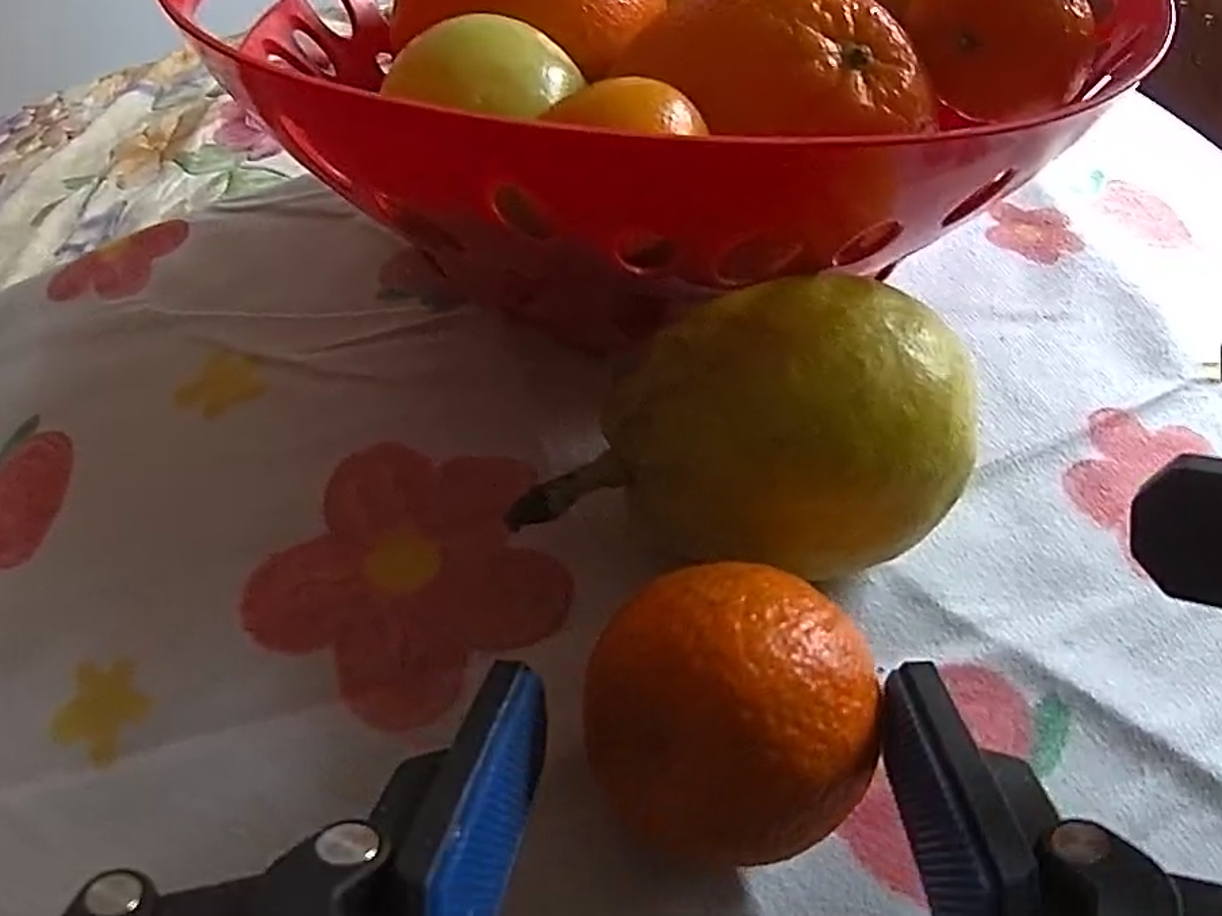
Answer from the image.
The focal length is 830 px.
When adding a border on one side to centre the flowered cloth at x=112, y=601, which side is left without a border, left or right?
Right
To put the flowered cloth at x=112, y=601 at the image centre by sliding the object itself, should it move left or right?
Right
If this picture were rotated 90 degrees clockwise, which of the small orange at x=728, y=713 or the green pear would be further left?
The small orange
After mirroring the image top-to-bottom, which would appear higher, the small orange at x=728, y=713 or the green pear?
The small orange
